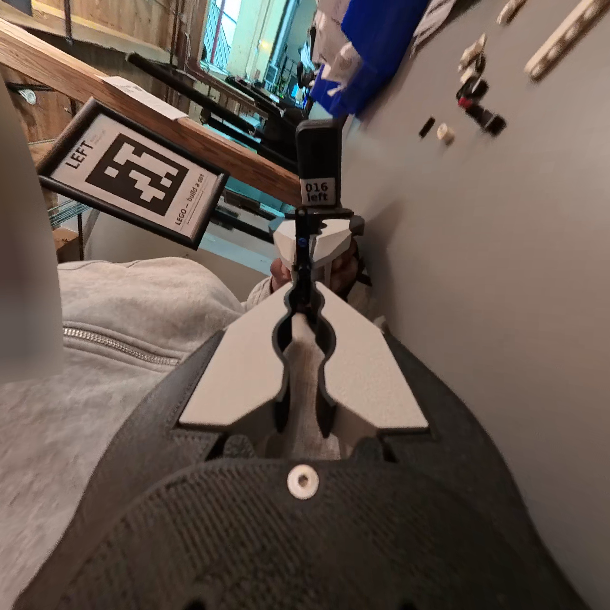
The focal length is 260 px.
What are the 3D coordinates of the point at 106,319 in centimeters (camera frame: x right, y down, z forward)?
(-16.4, 1.2, 21.2)

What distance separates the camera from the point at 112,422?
164 mm

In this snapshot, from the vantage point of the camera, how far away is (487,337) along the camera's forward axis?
0.12 metres

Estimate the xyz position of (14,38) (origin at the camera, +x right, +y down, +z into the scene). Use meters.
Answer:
(-1.550, -1.423, 1.367)

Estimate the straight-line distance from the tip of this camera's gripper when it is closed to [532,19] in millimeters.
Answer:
225

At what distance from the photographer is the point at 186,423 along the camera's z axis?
0.211 ft

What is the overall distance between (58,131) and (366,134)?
444.5cm

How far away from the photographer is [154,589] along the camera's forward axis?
0.124ft

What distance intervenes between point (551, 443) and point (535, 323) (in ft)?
0.14

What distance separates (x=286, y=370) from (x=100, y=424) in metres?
0.16

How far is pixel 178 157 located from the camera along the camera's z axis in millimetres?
617

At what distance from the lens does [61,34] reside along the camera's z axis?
244.8 centimetres

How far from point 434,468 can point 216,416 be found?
53 millimetres

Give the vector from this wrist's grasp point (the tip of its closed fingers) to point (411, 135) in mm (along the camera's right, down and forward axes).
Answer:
(112, -164, 117)

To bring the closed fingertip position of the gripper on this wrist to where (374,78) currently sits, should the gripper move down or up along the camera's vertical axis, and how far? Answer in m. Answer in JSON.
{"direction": "up", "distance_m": 0.342}

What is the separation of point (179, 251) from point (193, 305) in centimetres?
406.7

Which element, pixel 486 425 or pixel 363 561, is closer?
pixel 363 561

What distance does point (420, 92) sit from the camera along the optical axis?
0.28m

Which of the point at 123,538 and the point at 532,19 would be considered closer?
the point at 123,538

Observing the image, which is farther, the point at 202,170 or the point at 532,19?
the point at 202,170

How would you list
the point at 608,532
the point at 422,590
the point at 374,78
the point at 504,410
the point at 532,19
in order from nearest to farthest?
the point at 422,590
the point at 608,532
the point at 504,410
the point at 532,19
the point at 374,78

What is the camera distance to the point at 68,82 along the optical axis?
1474 mm

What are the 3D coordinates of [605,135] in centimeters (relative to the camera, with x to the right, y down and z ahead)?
(12.2, -6.9, 10.4)

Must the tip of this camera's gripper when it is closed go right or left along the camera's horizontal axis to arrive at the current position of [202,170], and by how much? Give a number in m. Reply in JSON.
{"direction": "left", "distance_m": 0.256}

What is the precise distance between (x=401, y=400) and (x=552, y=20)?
239mm

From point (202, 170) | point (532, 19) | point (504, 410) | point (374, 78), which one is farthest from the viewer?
point (202, 170)

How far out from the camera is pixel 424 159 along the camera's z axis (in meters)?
0.23
